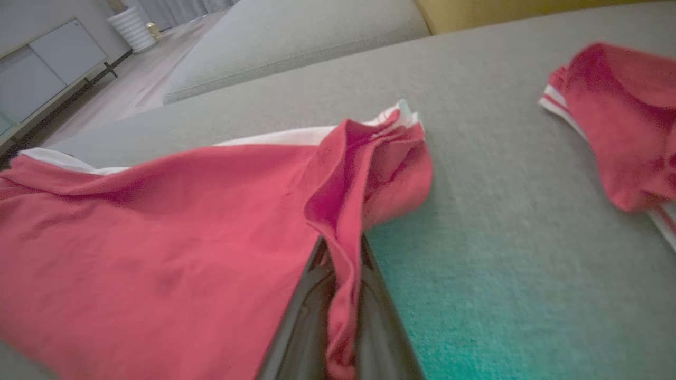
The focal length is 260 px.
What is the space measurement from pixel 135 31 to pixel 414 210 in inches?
146.39

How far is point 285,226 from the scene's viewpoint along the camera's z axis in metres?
0.131

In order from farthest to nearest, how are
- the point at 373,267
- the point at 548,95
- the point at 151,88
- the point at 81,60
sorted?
the point at 81,60
the point at 151,88
the point at 548,95
the point at 373,267

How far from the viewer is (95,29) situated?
93.08 inches

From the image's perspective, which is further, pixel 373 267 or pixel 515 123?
pixel 515 123

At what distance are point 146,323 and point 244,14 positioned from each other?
0.743 m

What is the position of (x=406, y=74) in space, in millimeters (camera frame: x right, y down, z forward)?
(58, -117, 221)

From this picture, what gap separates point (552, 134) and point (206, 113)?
299 millimetres

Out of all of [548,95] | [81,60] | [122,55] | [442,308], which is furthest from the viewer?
[122,55]

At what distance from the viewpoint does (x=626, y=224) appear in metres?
0.105

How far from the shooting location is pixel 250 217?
14.3 cm

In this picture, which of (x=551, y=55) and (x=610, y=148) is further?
(x=551, y=55)

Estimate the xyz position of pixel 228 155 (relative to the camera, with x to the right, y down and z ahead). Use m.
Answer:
(-0.066, -0.033, 0.155)

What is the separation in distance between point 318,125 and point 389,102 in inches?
2.21

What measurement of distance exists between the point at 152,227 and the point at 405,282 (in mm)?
145

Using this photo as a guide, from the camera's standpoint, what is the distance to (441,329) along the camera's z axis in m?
0.100

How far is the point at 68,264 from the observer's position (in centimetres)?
13.9

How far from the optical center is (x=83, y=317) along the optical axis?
0.117 metres

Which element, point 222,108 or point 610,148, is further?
point 222,108

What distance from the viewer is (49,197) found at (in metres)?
0.170

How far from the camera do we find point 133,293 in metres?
0.122

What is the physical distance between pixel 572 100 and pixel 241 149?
0.183 metres

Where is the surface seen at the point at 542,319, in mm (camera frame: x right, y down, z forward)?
(76, 41, 94)
